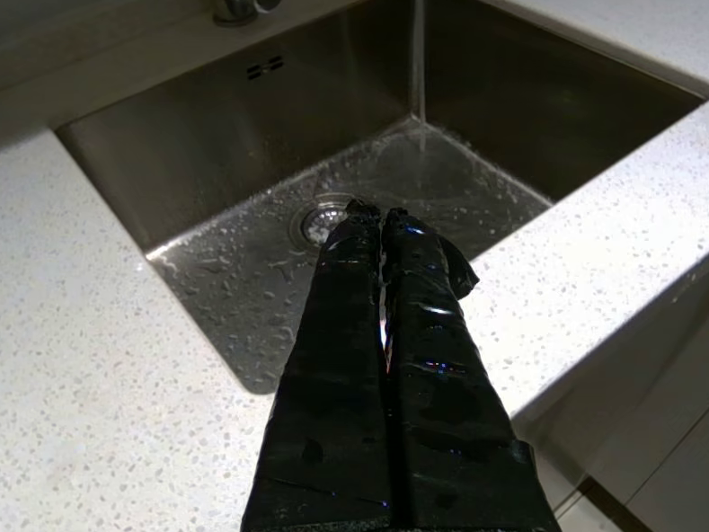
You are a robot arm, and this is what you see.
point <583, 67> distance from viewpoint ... 64 centimetres
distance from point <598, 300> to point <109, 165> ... 50 centimetres
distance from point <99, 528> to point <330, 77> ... 59 centimetres
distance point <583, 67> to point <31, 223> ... 56 centimetres
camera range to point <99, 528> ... 30 centimetres
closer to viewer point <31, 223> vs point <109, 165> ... Point <31, 223>
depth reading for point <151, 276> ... 41 centimetres
